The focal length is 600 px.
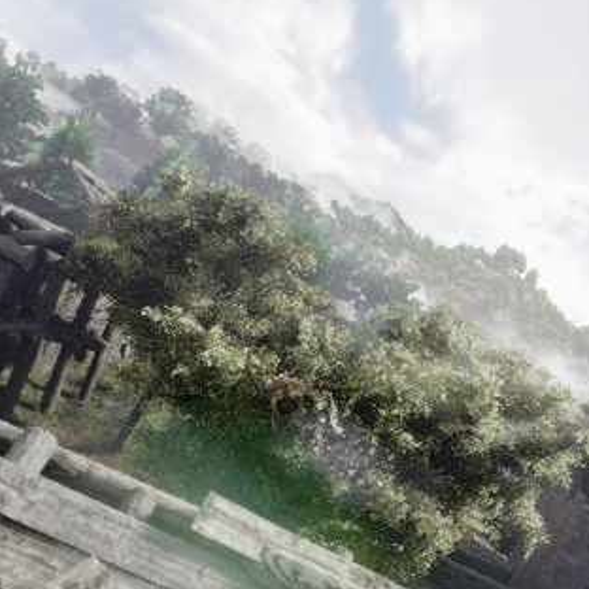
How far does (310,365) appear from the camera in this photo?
11.9 metres

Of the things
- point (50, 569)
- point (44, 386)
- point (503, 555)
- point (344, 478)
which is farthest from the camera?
point (503, 555)

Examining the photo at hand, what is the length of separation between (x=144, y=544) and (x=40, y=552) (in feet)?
1.92

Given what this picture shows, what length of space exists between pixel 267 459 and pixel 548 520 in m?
17.1

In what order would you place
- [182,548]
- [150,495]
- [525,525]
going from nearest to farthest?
[182,548], [150,495], [525,525]

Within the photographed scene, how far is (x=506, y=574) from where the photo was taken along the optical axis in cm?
2375

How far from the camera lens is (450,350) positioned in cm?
1566

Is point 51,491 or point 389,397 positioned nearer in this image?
point 51,491

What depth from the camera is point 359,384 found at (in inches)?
393

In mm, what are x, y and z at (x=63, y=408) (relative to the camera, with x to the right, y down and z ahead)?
(-8267, 4451, 23332)

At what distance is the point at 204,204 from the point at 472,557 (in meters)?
18.0

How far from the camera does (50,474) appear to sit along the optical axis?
4.51m

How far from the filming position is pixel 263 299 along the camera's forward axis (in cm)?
1831

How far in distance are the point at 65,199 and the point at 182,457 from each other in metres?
32.8

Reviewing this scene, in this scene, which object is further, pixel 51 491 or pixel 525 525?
pixel 525 525

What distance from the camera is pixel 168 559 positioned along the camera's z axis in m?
3.84

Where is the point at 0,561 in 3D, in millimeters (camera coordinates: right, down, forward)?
(-1650, 1551, 3515)

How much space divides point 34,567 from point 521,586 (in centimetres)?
2392

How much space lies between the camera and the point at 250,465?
38.3 feet

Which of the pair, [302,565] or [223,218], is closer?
[302,565]

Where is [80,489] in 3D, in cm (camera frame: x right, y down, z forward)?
(-150, 143, 441)

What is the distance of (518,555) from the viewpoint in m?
24.2

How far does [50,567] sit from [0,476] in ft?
2.33
